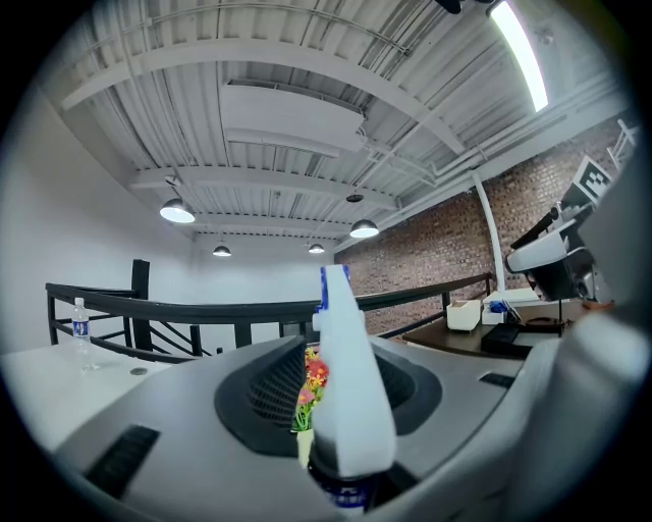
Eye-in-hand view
[INFO] the spot at (418, 254) depth estimate: 3.1 meters
[INFO] depth to the spot at (278, 331): 5.3 meters
[INFO] the spot at (214, 159) or the spot at (296, 122) farther away: The spot at (214, 159)
